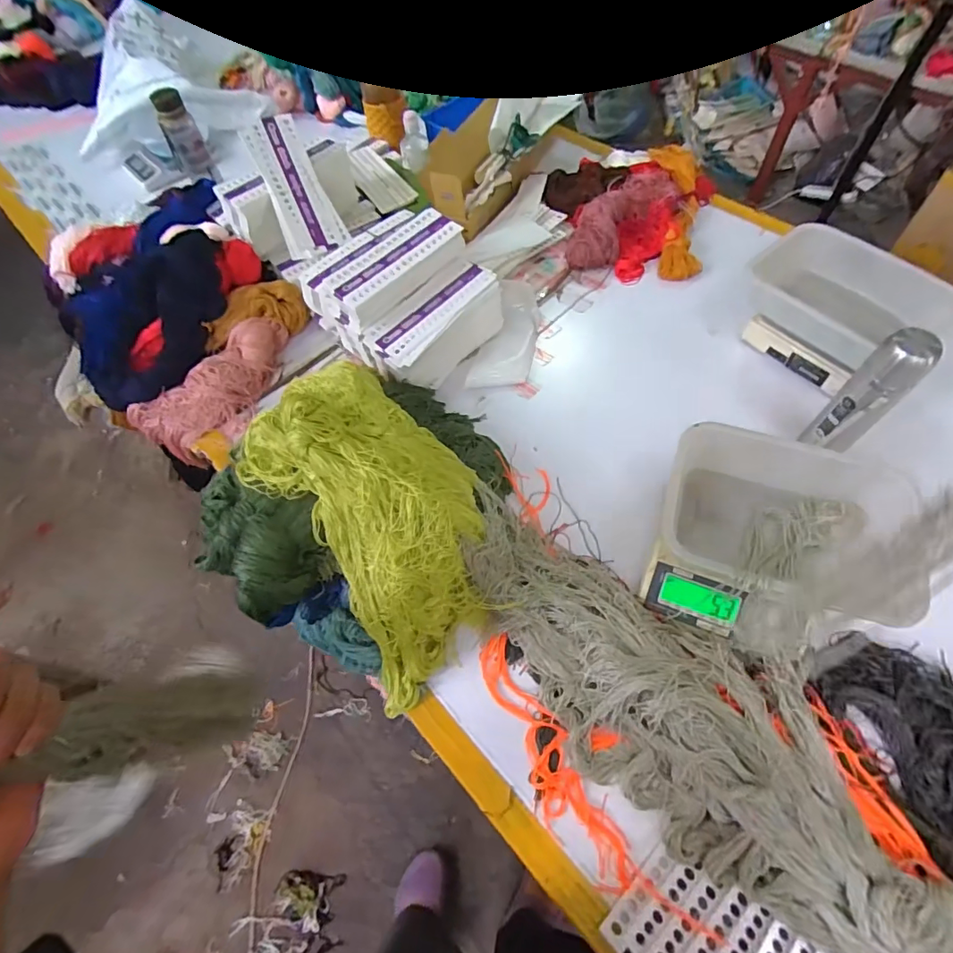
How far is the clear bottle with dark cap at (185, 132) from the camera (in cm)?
113.8
